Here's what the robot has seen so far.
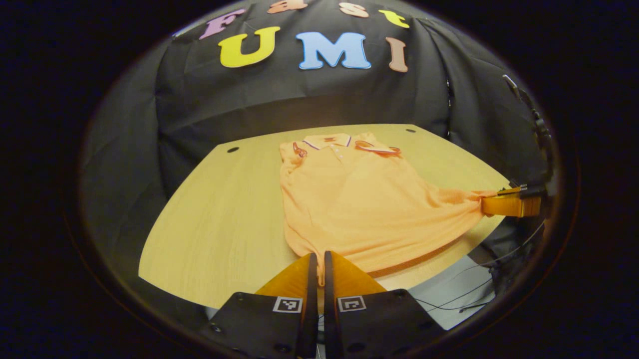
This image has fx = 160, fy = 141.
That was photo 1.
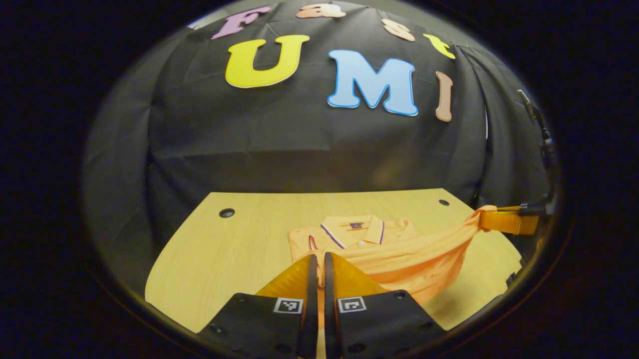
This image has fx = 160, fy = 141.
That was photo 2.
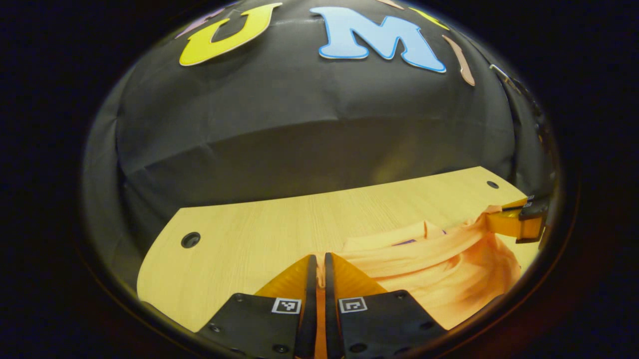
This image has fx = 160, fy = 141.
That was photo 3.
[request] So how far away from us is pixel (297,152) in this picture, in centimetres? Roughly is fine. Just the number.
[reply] 33
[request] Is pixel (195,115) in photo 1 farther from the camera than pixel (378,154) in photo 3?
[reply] Yes.
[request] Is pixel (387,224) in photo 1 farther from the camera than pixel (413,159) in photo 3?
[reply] No.
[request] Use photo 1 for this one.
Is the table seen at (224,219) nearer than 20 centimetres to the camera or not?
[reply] No.
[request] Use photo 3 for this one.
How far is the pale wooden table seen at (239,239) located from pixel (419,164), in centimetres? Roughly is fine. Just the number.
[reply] 48
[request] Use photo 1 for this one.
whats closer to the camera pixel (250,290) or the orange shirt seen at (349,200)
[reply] pixel (250,290)
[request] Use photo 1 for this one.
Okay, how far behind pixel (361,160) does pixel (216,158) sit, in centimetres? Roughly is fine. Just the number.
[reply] 13
